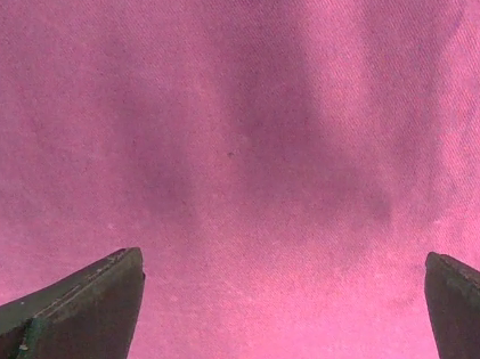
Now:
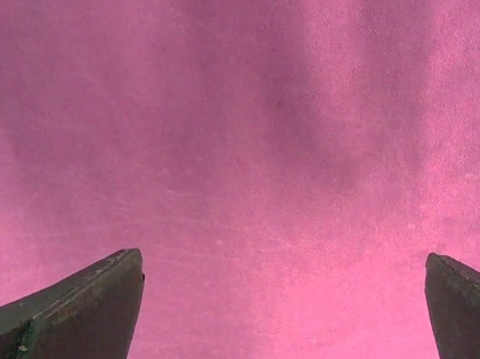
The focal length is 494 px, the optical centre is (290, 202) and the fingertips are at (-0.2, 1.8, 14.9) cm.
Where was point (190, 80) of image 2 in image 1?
[133, 131]
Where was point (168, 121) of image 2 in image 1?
[110, 175]
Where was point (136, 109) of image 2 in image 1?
[74, 164]
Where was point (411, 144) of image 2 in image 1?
[374, 191]
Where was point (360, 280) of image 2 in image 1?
[328, 333]
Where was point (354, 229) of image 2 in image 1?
[317, 281]
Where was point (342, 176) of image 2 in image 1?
[302, 226]
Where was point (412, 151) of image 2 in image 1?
[375, 198]
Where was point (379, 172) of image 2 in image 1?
[341, 221]
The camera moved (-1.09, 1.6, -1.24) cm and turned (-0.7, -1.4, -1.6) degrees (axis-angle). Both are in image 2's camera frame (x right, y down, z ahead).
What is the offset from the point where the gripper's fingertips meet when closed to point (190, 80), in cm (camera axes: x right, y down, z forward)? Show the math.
Same point in image 1: (133, 131)
Lens distortion: small
With the camera's turn undone = (133, 131) rotated by (0.7, 1.4, 1.6) degrees = (148, 121)
Shift in x = 148 - 190 = -42 px
Pixels from centre = 148 - 290 = -142 px
Depth = (focal length * move right - pixels from centre * move ahead) / shift = (494 * (-1.09) - (-142) * (-1.24)) / (-42) = (-538.46 - 176.08) / (-42) = -714.54 / (-42) = 17.0 cm
Right of the camera = (x - centre x) * depth / focal length = (190 - 290) * 17.0 / 494 = -3.4 cm
Down from the camera = (y - centre y) * depth / focal length = (80 - 202) * 17.0 / 494 = -4.2 cm
From the fingertips = (right, down, depth) - fingertips = (-3.4, -4.2, 17.0) - (-0.2, 1.8, 14.9) = (-3.2, -6.0, 2.1) cm
Between the fingers? no
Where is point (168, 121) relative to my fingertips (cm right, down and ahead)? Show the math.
Same point in image 1: (110, 175)
Lens distortion: small
With the camera's turn undone = (110, 175) rotated by (0.7, 1.4, 1.6) degrees = (124, 164)
Shift in x = 124 - 168 = -44 px
Pixels from centre = 124 - 290 = -166 px
Depth = (focal length * move right - pixels from centre * move ahead) / shift = (494 * (-1.09) - (-166) * (-1.24)) / (-44) = (-538.46 - 205.84) / (-44) = -744.3 / (-44) = 16.9 cm
Right of the camera = (x - centre x) * depth / focal length = (168 - 290) * 16.9 / 494 = -4.2 cm
Down from the camera = (y - centre y) * depth / focal length = (121 - 202) * 16.9 / 494 = -2.8 cm
From the fingertips = (right, down, depth) - fingertips = (-4.2, -2.8, 16.9) - (-0.2, 1.8, 14.9) = (-4.0, -4.6, 2.0) cm
Between the fingers? no
